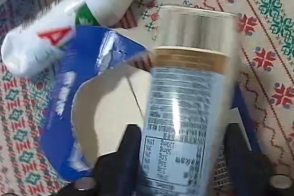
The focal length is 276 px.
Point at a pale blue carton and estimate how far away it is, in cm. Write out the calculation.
Pixel: (181, 140)
Endpoints: (141, 139), (220, 148)
Apparent size = √((220 - 141)² + (148 - 139)²) = 80 px
True size ≈ 2.7 cm
Depth = focal length · true size / apparent size = 276 · 2.7 / 80 = 9.3 cm
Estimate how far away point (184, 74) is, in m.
0.097
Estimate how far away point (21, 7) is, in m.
0.220
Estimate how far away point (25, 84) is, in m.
0.201
